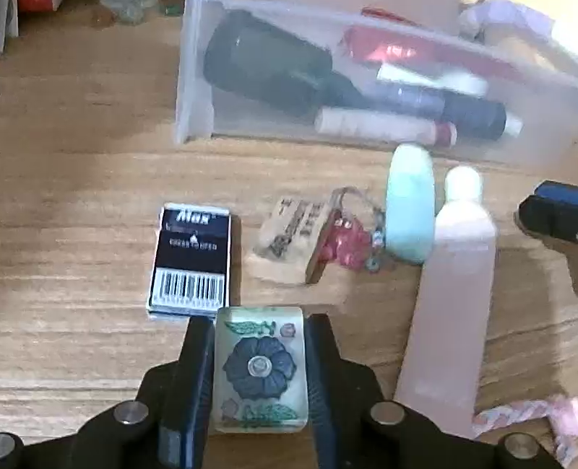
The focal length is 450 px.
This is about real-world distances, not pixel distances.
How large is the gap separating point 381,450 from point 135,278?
4.41 inches

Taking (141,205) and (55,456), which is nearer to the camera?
(55,456)

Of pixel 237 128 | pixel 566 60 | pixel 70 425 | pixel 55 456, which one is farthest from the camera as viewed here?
pixel 566 60

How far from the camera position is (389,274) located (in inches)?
7.24

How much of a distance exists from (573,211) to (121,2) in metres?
0.315

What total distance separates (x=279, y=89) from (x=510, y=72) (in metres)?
0.121

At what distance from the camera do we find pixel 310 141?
0.751 feet

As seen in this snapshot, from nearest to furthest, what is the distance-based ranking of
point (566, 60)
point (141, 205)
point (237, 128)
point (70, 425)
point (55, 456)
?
point (55, 456), point (70, 425), point (141, 205), point (237, 128), point (566, 60)

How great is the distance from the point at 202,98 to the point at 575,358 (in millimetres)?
215

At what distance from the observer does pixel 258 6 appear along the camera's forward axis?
6.17 inches

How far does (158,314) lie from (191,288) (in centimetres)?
1.5

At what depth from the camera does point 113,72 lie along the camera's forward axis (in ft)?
0.770

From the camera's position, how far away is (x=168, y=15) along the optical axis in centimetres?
29.5

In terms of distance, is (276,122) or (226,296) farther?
(276,122)

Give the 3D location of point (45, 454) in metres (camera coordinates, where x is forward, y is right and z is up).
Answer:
(0.067, -0.045, -0.042)

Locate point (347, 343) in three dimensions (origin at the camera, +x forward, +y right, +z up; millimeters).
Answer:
(158, 21, -40)

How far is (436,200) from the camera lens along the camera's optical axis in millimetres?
222

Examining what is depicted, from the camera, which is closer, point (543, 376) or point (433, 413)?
point (433, 413)

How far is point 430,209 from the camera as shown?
7.89 inches

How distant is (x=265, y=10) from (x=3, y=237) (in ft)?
0.454

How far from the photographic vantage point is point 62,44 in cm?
24.5

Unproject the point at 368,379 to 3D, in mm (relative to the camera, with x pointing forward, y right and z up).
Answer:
(93, 18, -32)

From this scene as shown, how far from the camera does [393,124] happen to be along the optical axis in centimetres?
22.5
